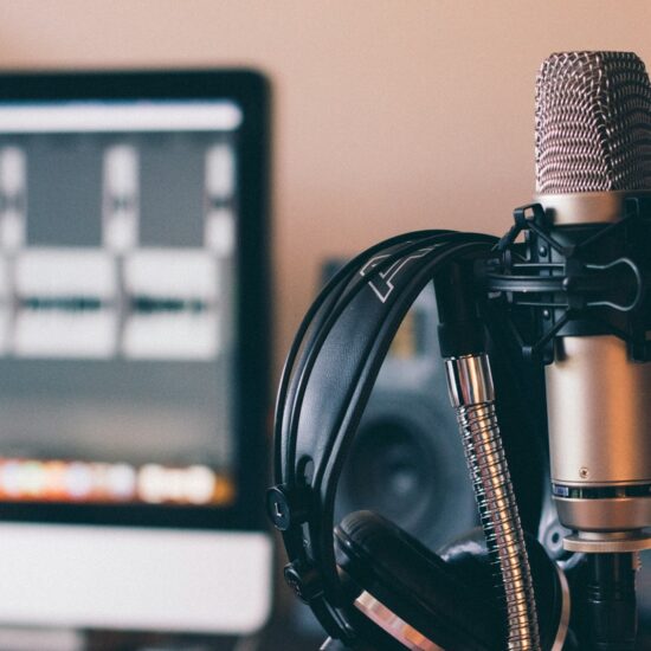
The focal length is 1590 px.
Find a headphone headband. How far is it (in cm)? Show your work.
Position in the image: (341, 394)
Edges: (288, 579), (394, 238)
Span in the image = √((394 - 288)² + (579 - 238)²) = 357 px
Physical span ≈ 15.7 cm
Depth = focal length × physical span / span in the image = 1590 × 15.7 / 357 = 69.9 cm
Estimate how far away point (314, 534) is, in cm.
68.6
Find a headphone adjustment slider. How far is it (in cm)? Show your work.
Position in the image: (288, 506)
Edges: (284, 530), (289, 488)
Span in the image = √((289 - 284)² + (530 - 488)²) = 42 px
Physical span ≈ 1.9 cm
Depth = focal length × physical span / span in the image = 1590 × 1.9 / 42 = 71.9 cm
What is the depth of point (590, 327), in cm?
69.6
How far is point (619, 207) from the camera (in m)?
0.701
